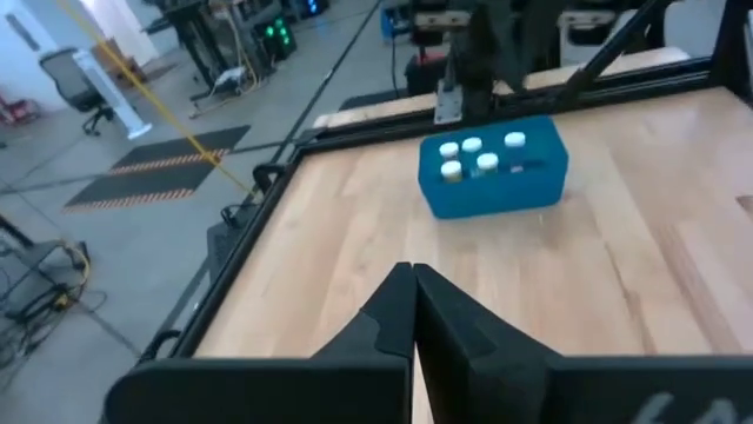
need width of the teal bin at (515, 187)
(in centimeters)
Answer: 17.9 centimeters
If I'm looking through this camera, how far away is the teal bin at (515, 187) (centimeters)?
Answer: 47.3 centimeters
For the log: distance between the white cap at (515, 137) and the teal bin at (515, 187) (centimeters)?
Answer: 8.4 centimeters
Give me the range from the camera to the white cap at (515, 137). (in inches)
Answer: 20.3 inches
